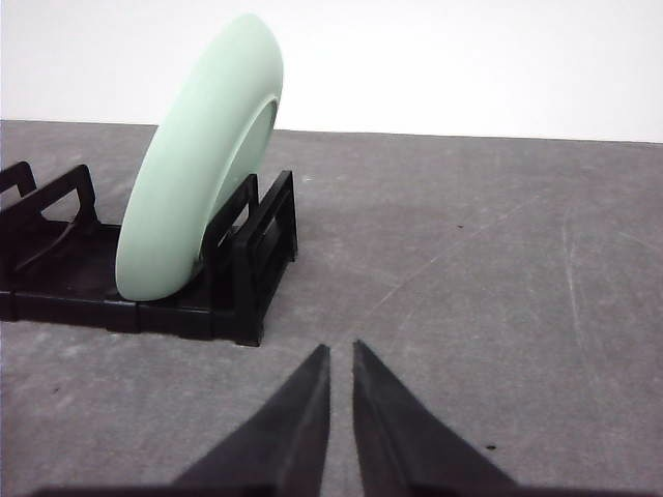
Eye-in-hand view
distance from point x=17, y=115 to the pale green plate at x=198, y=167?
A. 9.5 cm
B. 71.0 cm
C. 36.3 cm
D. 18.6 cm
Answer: B. 71.0 cm
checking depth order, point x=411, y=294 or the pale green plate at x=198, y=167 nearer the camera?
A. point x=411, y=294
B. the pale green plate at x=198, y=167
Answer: B. the pale green plate at x=198, y=167
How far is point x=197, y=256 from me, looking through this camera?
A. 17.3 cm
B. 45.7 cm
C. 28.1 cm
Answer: C. 28.1 cm
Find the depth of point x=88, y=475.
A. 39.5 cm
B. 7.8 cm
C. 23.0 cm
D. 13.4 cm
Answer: C. 23.0 cm
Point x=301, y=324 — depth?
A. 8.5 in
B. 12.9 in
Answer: B. 12.9 in
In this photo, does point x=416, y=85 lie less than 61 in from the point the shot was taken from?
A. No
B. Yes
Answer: B. Yes
